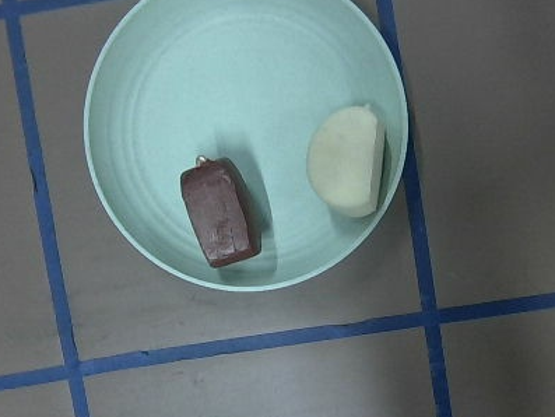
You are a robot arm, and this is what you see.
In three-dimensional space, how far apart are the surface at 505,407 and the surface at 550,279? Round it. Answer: Roughly 9 cm.
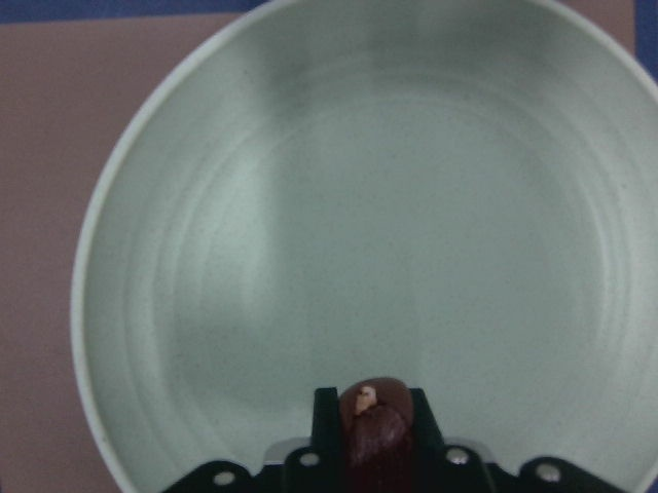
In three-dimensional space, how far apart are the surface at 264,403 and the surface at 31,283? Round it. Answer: Roughly 8 cm.
